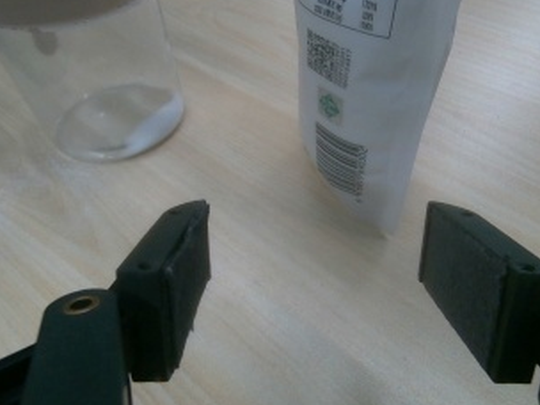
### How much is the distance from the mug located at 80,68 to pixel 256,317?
~13.1cm

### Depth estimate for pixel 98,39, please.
~16.3cm

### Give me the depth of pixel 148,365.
~6.9cm

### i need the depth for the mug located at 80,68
~17.0cm

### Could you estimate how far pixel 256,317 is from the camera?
~15.1cm

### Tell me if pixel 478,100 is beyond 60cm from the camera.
No

